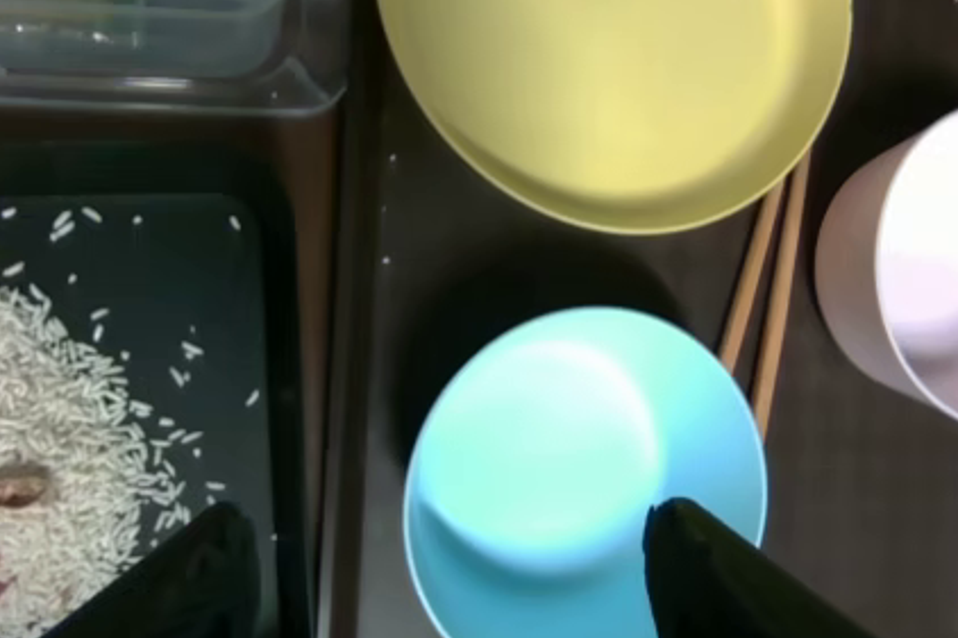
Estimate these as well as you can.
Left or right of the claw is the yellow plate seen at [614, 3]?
Right
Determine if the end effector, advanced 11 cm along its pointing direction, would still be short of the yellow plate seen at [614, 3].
Yes
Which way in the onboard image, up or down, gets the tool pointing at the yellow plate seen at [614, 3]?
Up
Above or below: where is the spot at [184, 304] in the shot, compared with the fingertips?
Above
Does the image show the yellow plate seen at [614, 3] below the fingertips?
No
